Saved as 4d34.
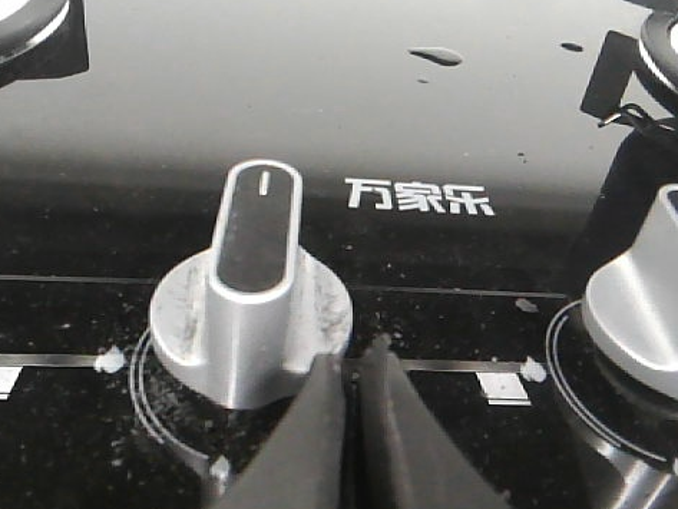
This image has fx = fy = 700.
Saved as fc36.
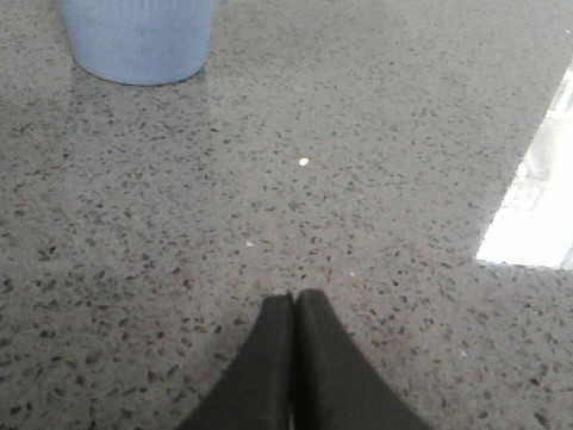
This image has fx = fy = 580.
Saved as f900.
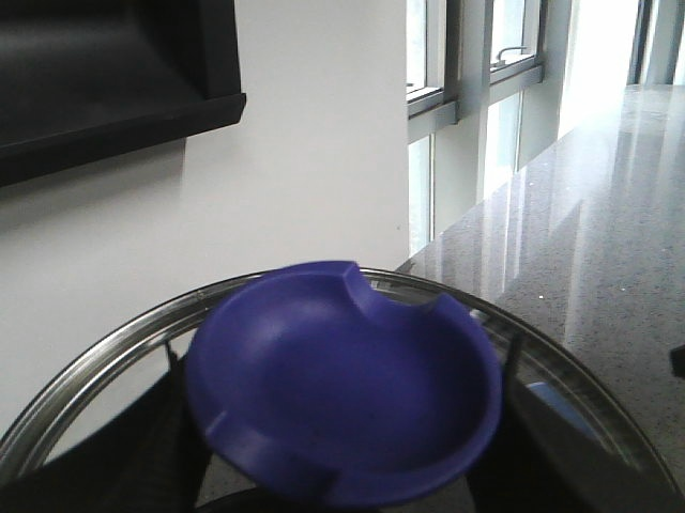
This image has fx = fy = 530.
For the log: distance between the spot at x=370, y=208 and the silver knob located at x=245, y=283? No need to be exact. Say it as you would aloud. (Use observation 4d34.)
Ten centimetres.
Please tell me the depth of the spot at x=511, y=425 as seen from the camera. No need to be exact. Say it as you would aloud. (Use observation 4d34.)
Sixteen centimetres.
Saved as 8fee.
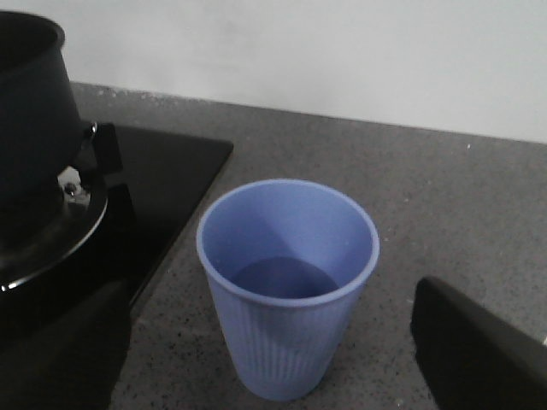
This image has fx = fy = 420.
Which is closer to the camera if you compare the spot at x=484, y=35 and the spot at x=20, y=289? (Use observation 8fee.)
The spot at x=20, y=289.
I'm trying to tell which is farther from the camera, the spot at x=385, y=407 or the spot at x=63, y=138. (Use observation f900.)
The spot at x=63, y=138.
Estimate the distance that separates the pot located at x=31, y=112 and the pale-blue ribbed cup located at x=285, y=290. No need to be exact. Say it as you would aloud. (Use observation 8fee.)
Eighteen centimetres.
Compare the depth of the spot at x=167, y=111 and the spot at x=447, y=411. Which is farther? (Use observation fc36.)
The spot at x=167, y=111.
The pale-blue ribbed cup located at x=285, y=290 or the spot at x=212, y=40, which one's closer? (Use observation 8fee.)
The pale-blue ribbed cup located at x=285, y=290.
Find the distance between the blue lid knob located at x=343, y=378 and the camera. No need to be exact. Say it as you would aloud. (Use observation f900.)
Eleven centimetres.
